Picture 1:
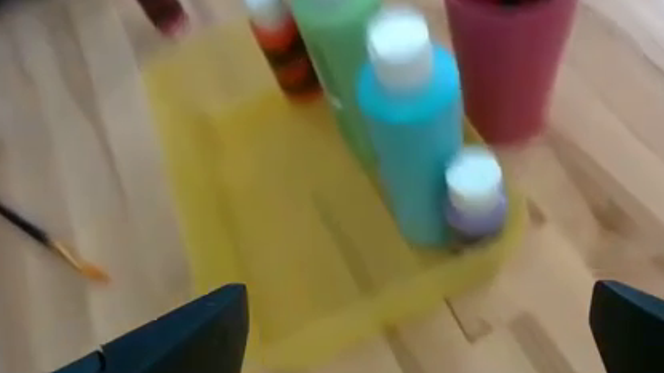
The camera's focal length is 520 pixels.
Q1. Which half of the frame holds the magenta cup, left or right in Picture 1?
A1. right

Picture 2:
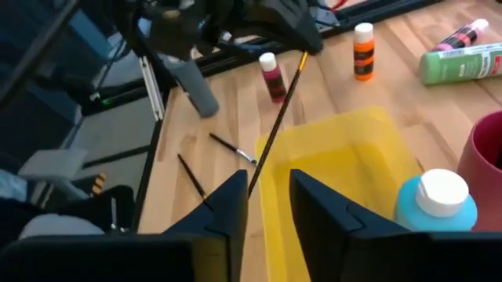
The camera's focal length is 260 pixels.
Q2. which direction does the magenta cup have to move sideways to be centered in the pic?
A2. left

